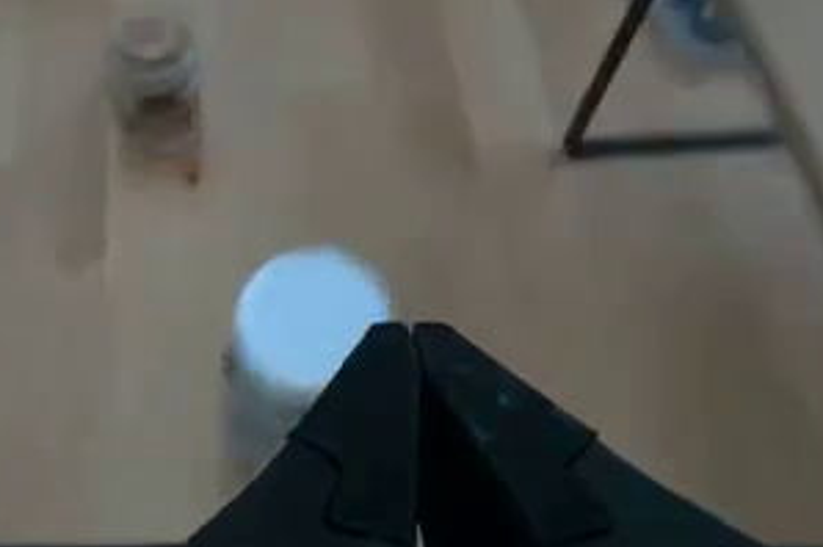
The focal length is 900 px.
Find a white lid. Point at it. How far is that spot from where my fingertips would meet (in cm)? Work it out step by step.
Where the fingertips would meet: pixel (414, 359), depth: about 10.9 cm
White lid: pixel (310, 305), depth: about 26.2 cm
Forward = object depth - fingertip depth = 26.2 - 10.9 = 15.3 cm
Right of the fingertips: about -1.5 cm
Down from the fingertips: about 1.0 cm
Total distance = sqrt(forward^2 + right^2 + down^2) = sqrt(15.3^2 + (-1.5)^2 + 1.0^2) = 15.4 cm
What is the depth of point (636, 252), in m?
0.411
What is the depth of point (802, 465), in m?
0.363
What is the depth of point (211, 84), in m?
0.441
